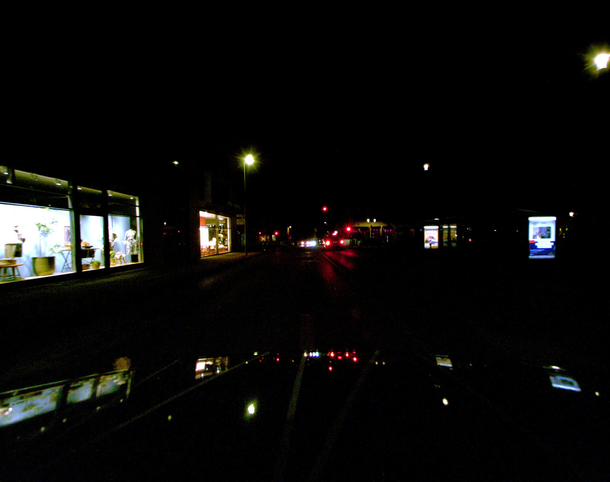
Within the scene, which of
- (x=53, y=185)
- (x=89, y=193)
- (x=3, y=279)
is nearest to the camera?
(x=3, y=279)

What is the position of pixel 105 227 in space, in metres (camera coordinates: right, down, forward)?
(-8.12, -0.64, 8.67)

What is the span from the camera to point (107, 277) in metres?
8.74

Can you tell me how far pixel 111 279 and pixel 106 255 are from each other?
1007 millimetres

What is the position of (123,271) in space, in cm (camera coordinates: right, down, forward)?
(-806, 123, 943)

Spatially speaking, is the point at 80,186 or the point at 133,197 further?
the point at 133,197

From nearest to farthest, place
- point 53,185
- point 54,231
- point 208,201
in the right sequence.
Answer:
point 53,185 → point 54,231 → point 208,201

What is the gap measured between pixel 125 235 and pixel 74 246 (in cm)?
262

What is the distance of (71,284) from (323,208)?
29737mm

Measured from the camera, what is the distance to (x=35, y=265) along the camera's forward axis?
6.79 metres

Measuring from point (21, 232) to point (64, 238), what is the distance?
1.19m

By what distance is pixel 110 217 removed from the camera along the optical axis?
975 cm

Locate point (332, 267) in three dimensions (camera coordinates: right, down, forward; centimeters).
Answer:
(142, 130, 1167)

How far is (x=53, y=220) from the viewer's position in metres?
7.65

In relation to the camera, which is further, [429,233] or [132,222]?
[429,233]

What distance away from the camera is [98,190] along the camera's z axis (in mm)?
8441

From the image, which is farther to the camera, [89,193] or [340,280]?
[89,193]

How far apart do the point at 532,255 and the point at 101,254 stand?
18.4 metres

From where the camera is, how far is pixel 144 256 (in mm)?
10678

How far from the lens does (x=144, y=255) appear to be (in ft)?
35.0

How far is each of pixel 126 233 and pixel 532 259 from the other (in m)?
19.2

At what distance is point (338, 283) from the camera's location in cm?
763

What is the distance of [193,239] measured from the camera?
15.0 metres
